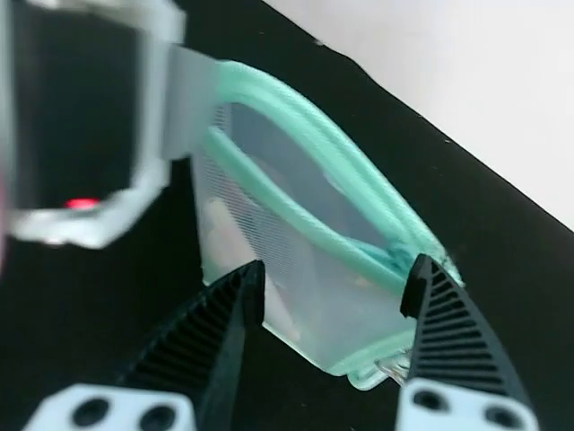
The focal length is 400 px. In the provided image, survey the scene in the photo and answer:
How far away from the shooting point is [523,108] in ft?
1.143

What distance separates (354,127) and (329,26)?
0.120m

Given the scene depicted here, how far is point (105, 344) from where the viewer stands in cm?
29.8

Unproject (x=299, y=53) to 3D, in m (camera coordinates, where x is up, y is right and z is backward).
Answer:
(0.178, 0.002, -0.444)

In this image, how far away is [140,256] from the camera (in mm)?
325

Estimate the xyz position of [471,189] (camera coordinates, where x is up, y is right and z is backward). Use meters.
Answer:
(0.025, 0.169, -0.393)

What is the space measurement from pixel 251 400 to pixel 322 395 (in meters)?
0.052

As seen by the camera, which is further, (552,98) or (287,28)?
(287,28)

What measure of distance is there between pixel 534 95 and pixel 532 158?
6.4 centimetres

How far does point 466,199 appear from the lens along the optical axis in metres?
0.388

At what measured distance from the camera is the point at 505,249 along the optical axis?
36.9cm

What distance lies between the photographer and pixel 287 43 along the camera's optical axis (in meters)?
0.448

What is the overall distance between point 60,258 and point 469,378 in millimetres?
319

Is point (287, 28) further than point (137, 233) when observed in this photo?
Yes

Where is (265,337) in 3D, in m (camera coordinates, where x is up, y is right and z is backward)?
(-0.093, -0.024, -0.310)

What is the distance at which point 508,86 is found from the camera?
0.344 m

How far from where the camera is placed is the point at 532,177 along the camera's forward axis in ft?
1.263

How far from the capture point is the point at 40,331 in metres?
0.294

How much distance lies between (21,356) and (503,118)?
434 mm

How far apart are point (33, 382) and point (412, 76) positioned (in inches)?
16.22
